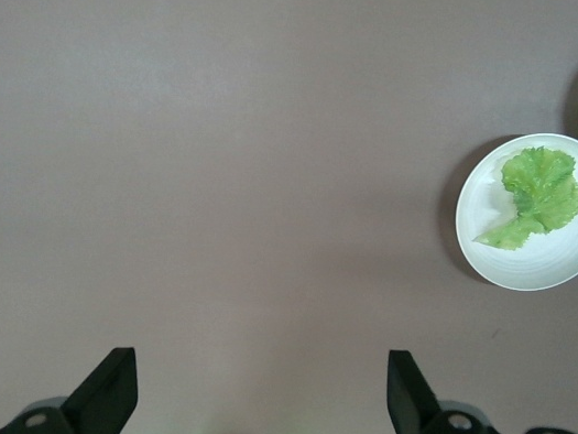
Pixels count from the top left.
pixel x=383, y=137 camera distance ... 24 inches
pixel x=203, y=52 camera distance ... 23 inches
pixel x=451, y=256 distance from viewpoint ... 25 inches
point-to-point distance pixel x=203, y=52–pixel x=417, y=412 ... 22 inches
